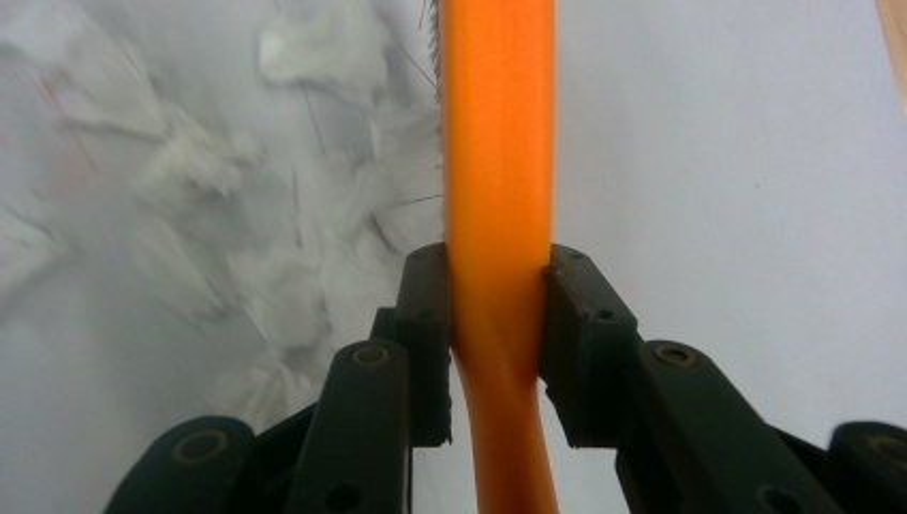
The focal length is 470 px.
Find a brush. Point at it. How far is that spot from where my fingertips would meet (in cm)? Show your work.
Where the fingertips would meet: pixel (489, 283), depth ≈ 11.2 cm
Brush: pixel (493, 52), depth ≈ 8.4 cm
Forward = object depth - fingertip depth = 8.4 - 11.2 = -2.8 cm
Right of the fingertips ≈ -0.1 cm
Down from the fingertips ≈ -4.4 cm
Total distance = sqrt(forward^2 + right^2 + down^2) = sqrt((-2.8)^2 + (-0.1)^2 + (-4.4)^2) = 5.2 cm
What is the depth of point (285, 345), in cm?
19.0
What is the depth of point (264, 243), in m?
0.189
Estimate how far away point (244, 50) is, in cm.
19.0
